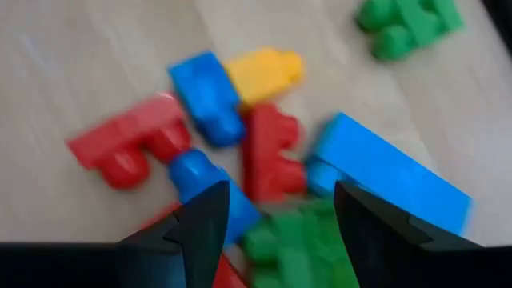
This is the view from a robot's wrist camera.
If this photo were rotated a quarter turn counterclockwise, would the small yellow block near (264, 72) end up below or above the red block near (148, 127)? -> above
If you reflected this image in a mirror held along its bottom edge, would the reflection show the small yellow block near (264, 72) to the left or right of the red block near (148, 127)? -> right
